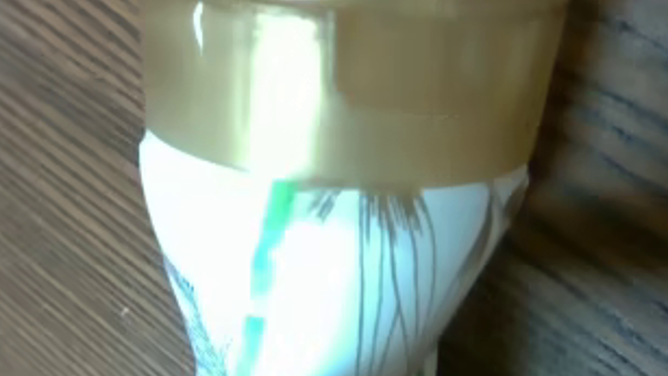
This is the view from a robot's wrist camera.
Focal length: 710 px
Query: Which is the more faraway one, the point at (79,357) or the point at (349,148)?
Result: the point at (79,357)
Query: For this image, determine the depth of the point at (79,211). Answer in cm.
Result: 16.0 centimetres
Query: How far away does the point at (473,55) sit from the point where this was shot, in cm?
Result: 8.6 centimetres
Query: What depth would a depth sensor at the camera report for the point at (416,107), in cm?
Result: 8.4 centimetres
Query: Find the distance between the point at (336,14) and the camera. Answer in cm.
Result: 8.1 centimetres
